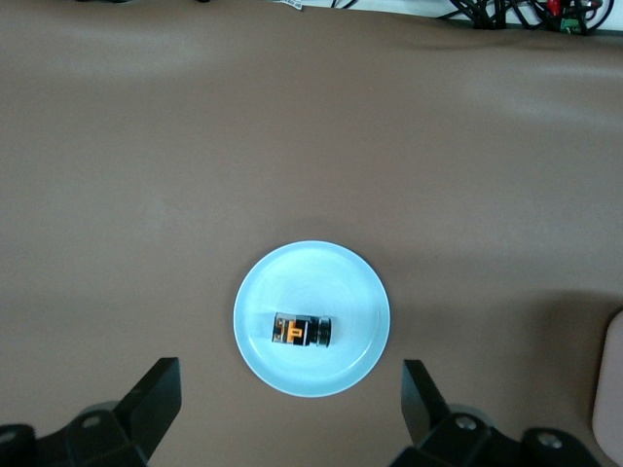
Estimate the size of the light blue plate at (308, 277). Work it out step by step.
True size ≈ 18.6 cm
Edge pixels: (311, 241), (311, 396)
Size in the image = 396 - 241 = 155 px
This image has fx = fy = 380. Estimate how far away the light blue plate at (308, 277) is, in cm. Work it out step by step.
Distance = focal length · true size / size in the image = 380 · 18.6 / 155 = 45.6 cm
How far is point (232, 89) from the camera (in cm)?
46.7
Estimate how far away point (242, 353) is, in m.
0.448
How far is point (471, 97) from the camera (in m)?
0.473
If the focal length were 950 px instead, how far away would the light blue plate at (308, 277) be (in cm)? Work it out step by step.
Distance = focal length · true size / size in the image = 950 · 18.6 / 155 = 114.0 cm
